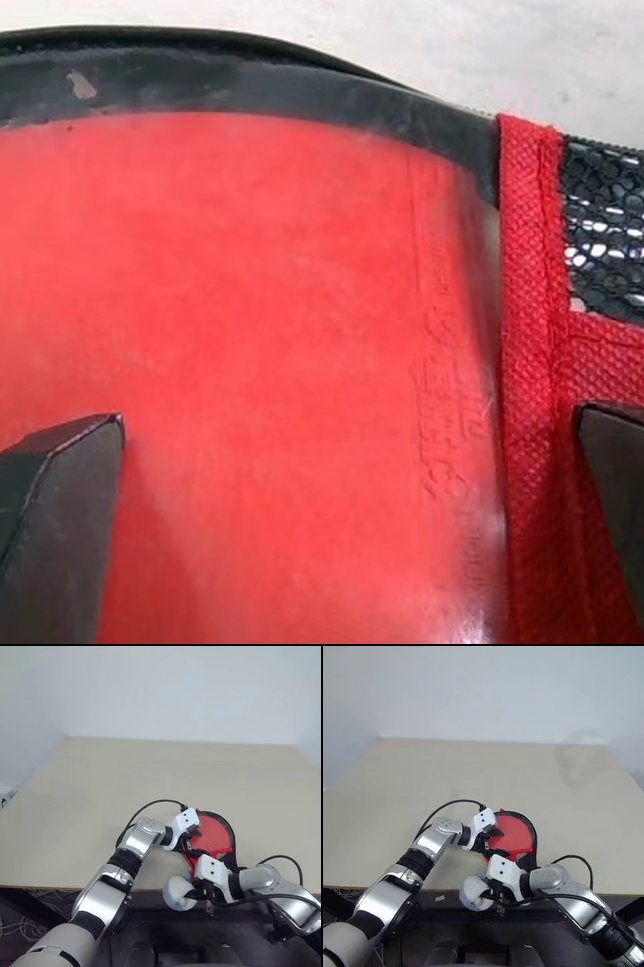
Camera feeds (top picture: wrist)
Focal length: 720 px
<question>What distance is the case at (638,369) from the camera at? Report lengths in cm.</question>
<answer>Roughly 11.3 centimetres.</answer>
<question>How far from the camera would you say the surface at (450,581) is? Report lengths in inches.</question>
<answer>It's 3.9 inches away.</answer>
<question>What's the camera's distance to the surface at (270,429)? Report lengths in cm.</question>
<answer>10.7 centimetres, roughly.</answer>
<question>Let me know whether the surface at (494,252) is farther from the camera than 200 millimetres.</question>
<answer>no</answer>
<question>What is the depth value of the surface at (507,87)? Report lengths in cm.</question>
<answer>Approximately 17.5 centimetres.</answer>
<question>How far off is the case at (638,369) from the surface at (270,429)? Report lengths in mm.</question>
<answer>About 58 millimetres, straight-line.</answer>
